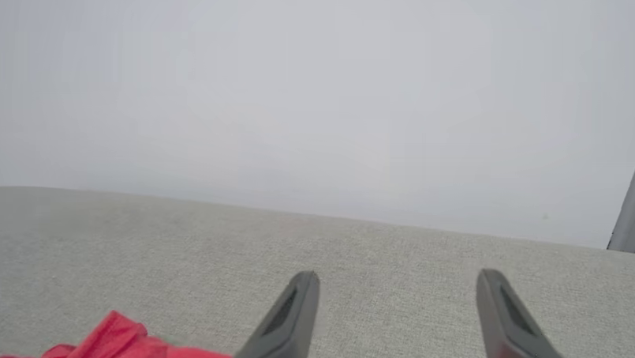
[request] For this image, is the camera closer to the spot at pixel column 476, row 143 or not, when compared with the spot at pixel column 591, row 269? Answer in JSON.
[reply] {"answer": false}
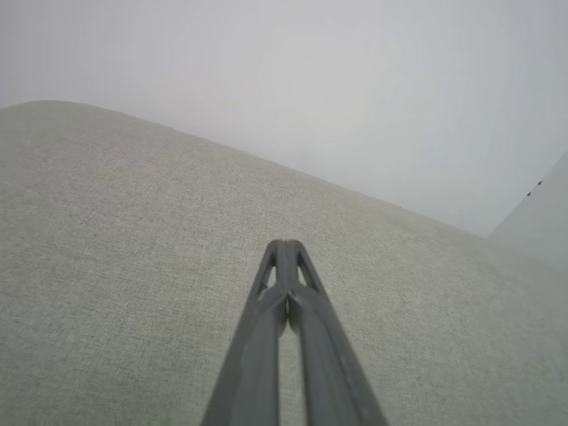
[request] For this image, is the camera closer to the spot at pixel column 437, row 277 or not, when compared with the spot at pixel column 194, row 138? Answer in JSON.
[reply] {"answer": true}
